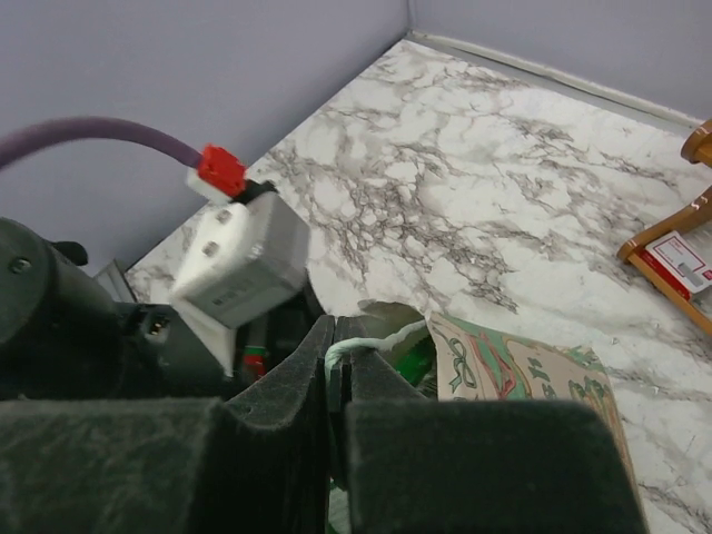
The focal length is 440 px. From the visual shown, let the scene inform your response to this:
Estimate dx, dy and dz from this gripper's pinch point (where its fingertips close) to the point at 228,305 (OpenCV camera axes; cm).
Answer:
(-4.3, -0.4, 2.0)

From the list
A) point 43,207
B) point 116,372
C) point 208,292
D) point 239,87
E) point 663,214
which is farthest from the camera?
point 239,87

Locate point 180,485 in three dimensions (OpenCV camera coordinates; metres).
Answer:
(-0.012, 0.015, 0.030)

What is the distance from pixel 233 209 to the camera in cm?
17.1

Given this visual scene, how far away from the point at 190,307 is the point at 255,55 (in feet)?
2.298

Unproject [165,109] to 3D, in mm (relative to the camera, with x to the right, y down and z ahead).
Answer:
(-312, -258, 704)

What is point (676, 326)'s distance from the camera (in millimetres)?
446

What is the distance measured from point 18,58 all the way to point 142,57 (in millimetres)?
152

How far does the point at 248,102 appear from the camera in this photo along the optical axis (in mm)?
784

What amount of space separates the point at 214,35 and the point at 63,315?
0.664 m

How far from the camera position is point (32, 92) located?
590mm

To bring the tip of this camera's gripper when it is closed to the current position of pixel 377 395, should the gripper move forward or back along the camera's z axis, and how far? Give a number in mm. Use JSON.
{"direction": "back", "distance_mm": 69}

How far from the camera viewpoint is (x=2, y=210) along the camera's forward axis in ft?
2.122

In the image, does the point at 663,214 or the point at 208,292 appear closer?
the point at 208,292

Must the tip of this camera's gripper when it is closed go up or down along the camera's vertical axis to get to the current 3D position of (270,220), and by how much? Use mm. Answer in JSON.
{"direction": "up", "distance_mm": 36}

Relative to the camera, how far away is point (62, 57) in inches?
23.14

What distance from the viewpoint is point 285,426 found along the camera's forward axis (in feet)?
0.142

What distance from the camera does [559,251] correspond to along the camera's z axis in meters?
0.531

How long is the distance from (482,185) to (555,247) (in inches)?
5.58

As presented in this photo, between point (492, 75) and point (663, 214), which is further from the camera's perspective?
point (492, 75)

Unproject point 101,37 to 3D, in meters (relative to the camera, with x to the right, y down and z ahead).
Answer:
(-0.356, -0.322, 0.601)

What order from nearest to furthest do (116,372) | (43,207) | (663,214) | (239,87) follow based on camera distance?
(116,372) → (663,214) → (43,207) → (239,87)

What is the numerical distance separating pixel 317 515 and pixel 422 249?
53.5 cm

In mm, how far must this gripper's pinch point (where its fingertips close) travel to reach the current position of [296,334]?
57

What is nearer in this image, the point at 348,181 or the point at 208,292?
the point at 208,292

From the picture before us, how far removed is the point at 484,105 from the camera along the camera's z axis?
702 mm

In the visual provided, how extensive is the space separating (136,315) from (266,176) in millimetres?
596
